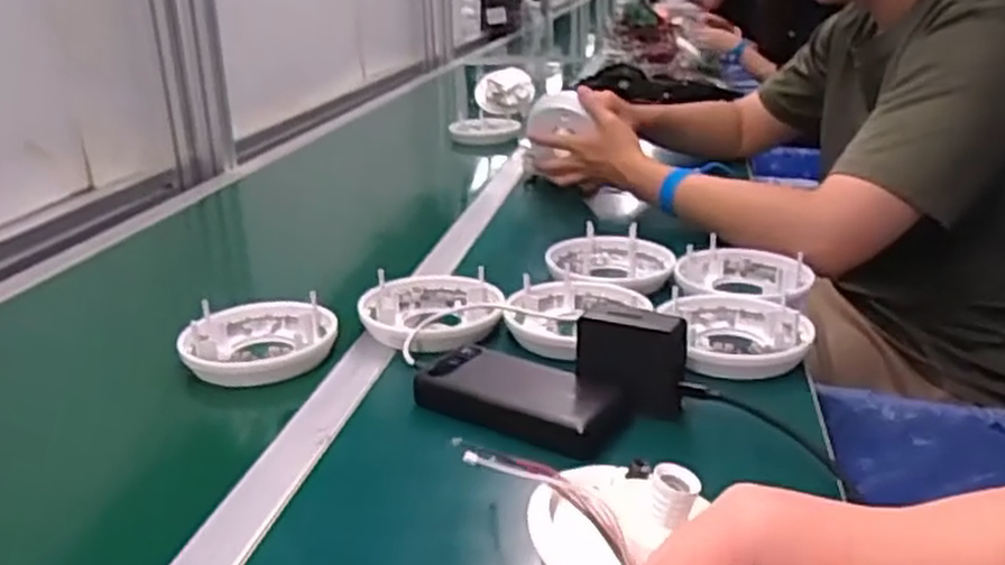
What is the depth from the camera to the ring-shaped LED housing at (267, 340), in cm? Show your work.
Opposite edges: (176, 348), (338, 333)
True size across the view ~ 14.5 cm
Size in pixels = sqrt((338 - 176)**2 + (348 - 333)**2) = 163 px
Focal length ~ 870 px
Distance = focal length * true size / size in pixels = 870 * 14.5 / 163 = 77.4 cm
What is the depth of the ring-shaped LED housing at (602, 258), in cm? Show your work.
Opposite edges: (547, 248), (673, 270)
True size across the view ~ 13.5 cm
Size in pixels = sqrt((673 - 547)**2 + (270 - 248)**2) = 128 px
Distance = focal length * true size / size in pixels = 870 * 13.5 / 128 = 91.8 cm
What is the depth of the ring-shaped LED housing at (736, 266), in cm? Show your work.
Opposite edges: (676, 261), (815, 278)
True size across the view ~ 14.1 cm
Size in pixels = sqrt((815 - 676)**2 + (278 - 261)**2) = 140 px
Distance = focal length * true size / size in pixels = 870 * 14.1 / 140 = 87.6 cm
